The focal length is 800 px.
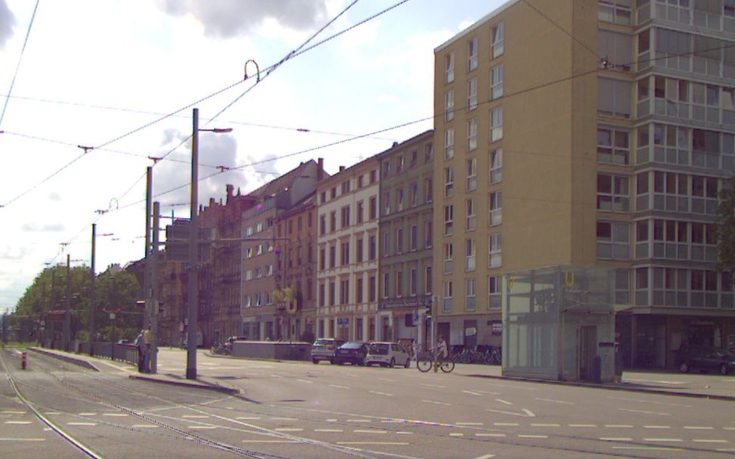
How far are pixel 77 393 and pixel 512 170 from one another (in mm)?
38486

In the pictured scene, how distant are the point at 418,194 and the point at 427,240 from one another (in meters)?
4.00

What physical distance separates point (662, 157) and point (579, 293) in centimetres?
2138

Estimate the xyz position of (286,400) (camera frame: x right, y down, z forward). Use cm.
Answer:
(-194, 394, 1894)

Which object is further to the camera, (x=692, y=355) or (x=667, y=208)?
(x=667, y=208)

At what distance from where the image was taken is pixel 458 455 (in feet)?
33.9

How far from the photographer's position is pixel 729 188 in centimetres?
4522

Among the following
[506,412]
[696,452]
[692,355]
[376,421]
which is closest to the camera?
[696,452]

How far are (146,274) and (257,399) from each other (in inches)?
774

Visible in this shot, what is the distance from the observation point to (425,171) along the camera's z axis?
6335cm

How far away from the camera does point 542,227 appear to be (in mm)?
49919

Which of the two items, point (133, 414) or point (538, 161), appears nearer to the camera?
point (133, 414)

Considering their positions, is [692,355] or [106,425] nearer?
[106,425]

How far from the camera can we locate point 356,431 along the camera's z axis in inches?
492

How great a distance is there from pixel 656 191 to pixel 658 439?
1548 inches

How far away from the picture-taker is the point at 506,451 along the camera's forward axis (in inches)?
416

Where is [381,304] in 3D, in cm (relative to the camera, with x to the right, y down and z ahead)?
(112, 616, 6840)

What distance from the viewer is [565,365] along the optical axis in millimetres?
31056

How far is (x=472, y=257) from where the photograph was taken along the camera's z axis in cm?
5639

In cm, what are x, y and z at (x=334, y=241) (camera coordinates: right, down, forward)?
(-335, 119, 7861)

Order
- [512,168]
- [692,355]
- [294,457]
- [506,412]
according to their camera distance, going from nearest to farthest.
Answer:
[294,457], [506,412], [692,355], [512,168]

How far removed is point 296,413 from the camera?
49.6 feet

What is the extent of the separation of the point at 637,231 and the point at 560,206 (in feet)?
25.1
